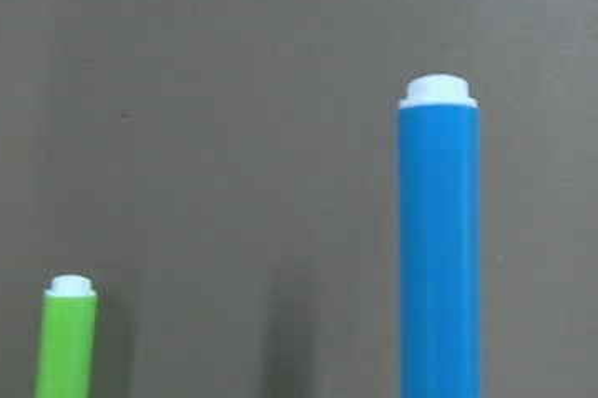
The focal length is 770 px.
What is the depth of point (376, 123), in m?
0.261
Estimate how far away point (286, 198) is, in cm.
25.8
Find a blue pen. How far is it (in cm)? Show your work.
Position in the image: (437, 111)
Opposite edges: (402, 318), (478, 317)
Apparent size = √((478 - 402)² + (318 - 317)²) = 76 px
True size ≈ 1.4 cm
Distance = focal length × true size / apparent size = 770 × 1.4 / 76 = 14.2 cm
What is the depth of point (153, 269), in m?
0.255
